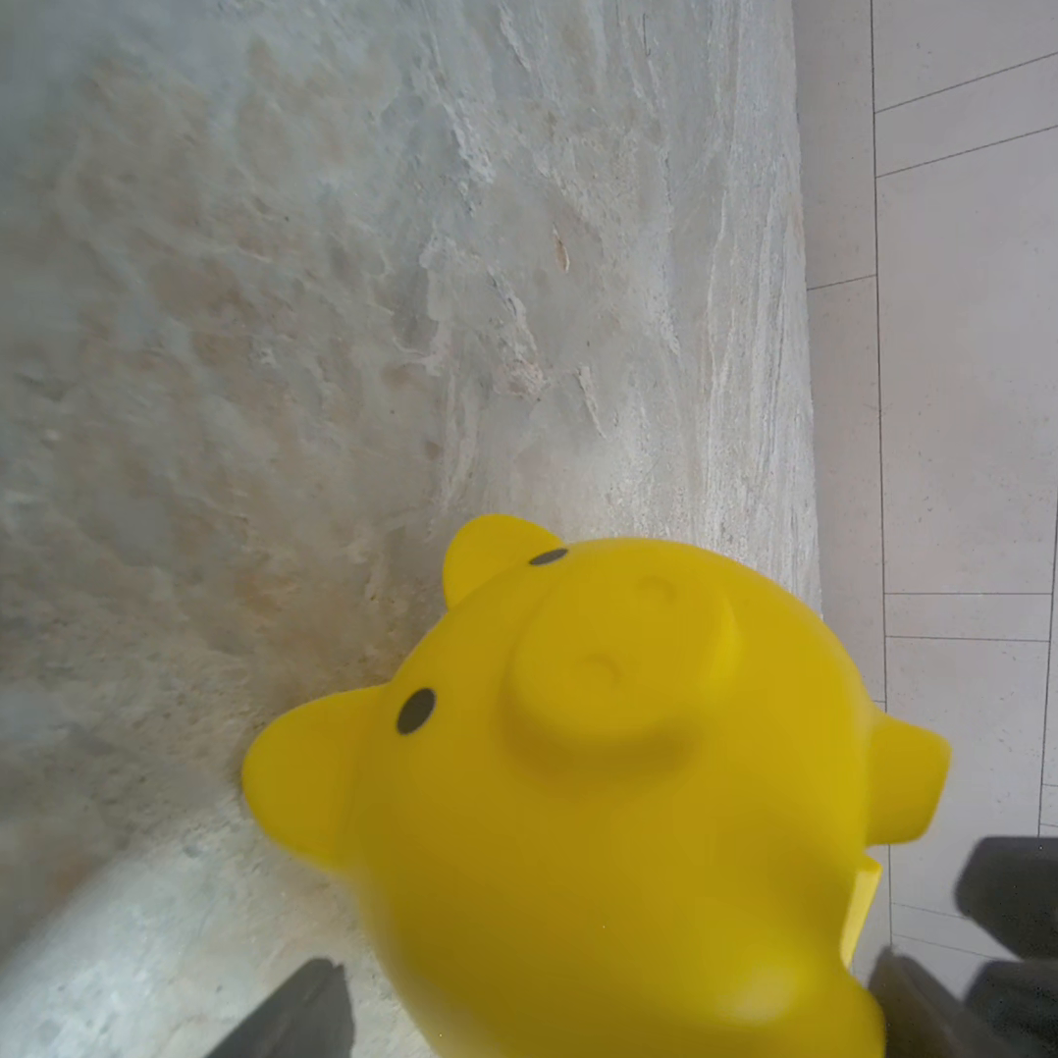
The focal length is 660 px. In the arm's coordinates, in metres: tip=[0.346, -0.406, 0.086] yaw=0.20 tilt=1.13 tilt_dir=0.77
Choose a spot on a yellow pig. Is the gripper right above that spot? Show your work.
Yellow pig: pixel (599, 806)
Spot straight below the gripper: (305, 890)
Error right in the image ≈ -0.011 m (measured parallel to the ground, though from here the point appears right of the landing spot)
Error up in the image ≈ 0.026 m
Image right, in the arm's axes = (cos(yaw), sin(yaw)) = (cos(0.20), sin(0.20)) = (0.980, 0.199)
Image up, in the arm's axes = (-sin(yaw), cos(yaw)) = (-0.199, 0.980)
Move = error right × image right + error up × image up = -0.011 × (0.980, 0.199) + 0.026 × (-0.199, 0.980) = (-0.016, 0.023) m
New position = tip + move = (0.346, -0.406) + (-0.016, 0.023) = (0.330, -0.383) m
Distance to move = √((-0.016)² + 0.023²) = 0.028 m
Lined up (within 0.02 m)? 0.028 ≥ 0.02, so no
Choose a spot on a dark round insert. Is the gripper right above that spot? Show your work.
Dark round insert: pixel (416, 712)
Spot straight below the gripper: (305, 890)
Error right in the image ≈ -0.008 m (measured parallel to the ground, though from here the point appears right of the landing spot)
Error up in the image ≈ 0.035 m
Image right, in the arm's axes = (cos(yaw), sin(yaw)) = (cos(0.20), sin(0.20)) = (0.980, 0.199)
Image up, in the arm's axes = (-sin(yaw), cos(yaw)) = (-0.199, 0.980)
Move = error right × image right + error up × image up = -0.008 × (0.980, 0.199) + 0.035 × (-0.199, 0.980) = (-0.015, 0.033) m
New position = tip + move = (0.346, -0.406) + (-0.015, 0.033) = (0.331, -0.373) m
Distance to move = √((-0.015)² + 0.033²) = 0.036 m
Lined up (within 0.02 m)? 0.036 ≥ 0.02, so no
